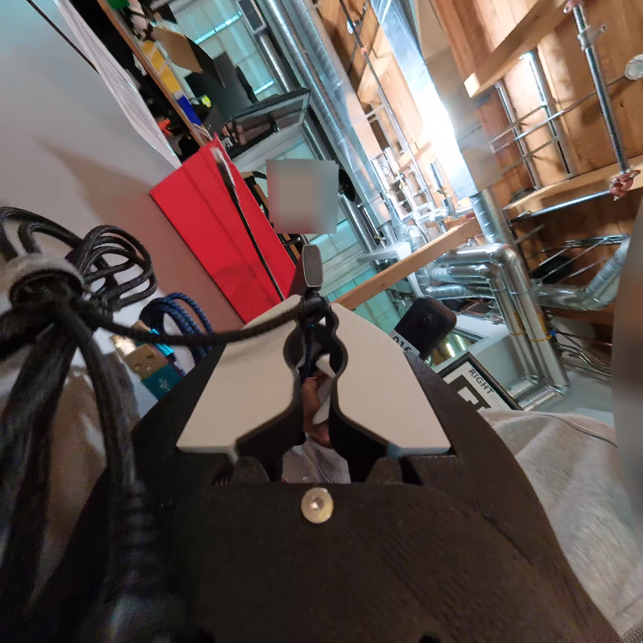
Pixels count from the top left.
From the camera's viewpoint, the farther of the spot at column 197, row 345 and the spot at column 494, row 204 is the spot at column 494, row 204.
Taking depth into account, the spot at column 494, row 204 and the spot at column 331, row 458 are 3.00 m apart.
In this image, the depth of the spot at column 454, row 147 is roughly 2.41 m.
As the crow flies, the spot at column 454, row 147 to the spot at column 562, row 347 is 2.31 m.
